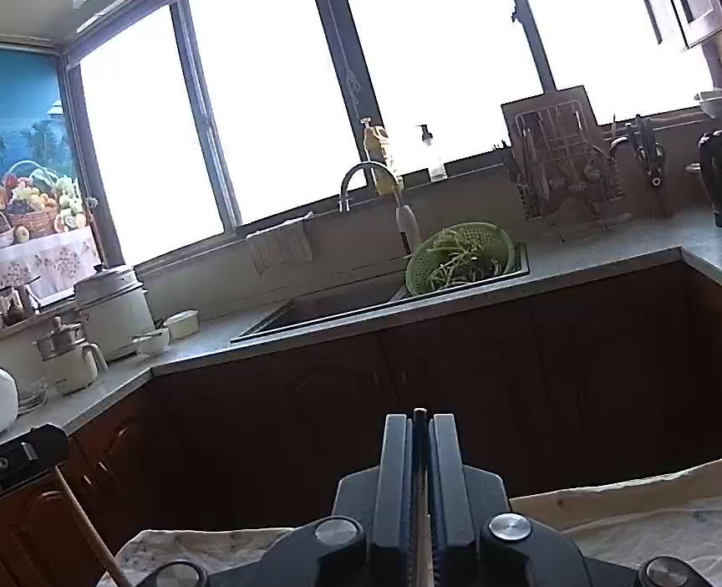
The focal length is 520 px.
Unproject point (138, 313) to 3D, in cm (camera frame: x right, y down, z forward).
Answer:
(-79.9, 7.2, 172.1)

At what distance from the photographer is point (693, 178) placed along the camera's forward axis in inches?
49.42

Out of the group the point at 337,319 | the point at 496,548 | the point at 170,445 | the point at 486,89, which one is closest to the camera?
the point at 496,548

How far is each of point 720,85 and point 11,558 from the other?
98.41 inches

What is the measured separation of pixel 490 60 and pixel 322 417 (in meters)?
1.32

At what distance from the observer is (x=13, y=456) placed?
0.576 ft

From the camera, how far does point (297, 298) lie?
1758 millimetres

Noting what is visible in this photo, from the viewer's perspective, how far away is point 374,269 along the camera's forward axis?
171.7 cm

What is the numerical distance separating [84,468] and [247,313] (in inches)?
32.74

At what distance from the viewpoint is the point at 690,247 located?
2.970 feet

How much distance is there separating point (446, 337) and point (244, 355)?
0.53 m

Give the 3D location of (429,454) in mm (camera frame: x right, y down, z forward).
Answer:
(15, 37, 113)

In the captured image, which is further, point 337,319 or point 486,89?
point 486,89

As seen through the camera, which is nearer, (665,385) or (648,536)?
(648,536)

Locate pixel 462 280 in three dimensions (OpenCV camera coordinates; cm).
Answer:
(26.4, -3.4, 132.4)

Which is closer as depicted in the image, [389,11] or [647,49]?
[647,49]

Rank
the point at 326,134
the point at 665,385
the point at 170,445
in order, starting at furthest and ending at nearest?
1. the point at 326,134
2. the point at 170,445
3. the point at 665,385

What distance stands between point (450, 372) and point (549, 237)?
1.878ft

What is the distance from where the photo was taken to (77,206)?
209.6 cm

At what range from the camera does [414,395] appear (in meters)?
1.21

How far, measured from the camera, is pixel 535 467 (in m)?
1.17

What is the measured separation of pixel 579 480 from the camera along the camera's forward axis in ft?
3.74

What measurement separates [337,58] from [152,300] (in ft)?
4.04
